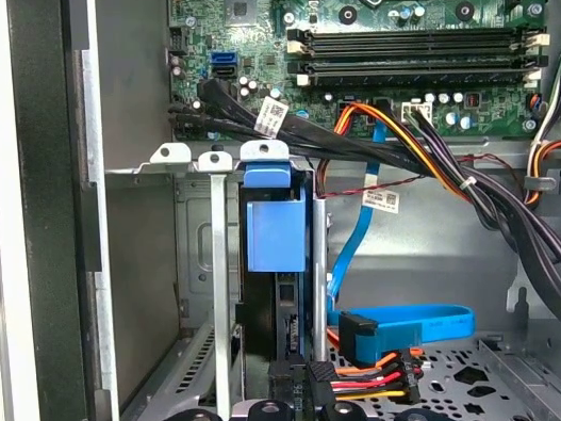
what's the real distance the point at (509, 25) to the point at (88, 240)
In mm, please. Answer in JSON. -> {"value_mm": 284}
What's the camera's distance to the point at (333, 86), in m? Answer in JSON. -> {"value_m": 0.281}
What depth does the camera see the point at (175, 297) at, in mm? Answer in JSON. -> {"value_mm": 302}
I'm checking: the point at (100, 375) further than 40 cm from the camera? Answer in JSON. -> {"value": false}
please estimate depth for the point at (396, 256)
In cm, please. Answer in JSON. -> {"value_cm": 31.3}
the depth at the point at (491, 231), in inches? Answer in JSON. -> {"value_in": 12.1}
